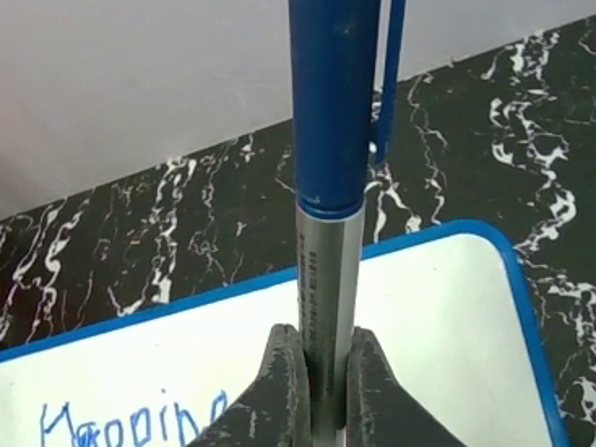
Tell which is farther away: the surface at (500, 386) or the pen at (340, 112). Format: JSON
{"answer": "surface at (500, 386)"}
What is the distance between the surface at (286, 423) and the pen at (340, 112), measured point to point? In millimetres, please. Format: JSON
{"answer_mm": 44}
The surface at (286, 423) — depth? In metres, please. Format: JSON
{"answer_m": 0.090}
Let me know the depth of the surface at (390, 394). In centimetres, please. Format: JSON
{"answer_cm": 10.0}
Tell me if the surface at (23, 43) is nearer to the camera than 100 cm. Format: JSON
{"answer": true}
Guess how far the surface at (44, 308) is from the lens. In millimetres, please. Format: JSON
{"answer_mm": 606}
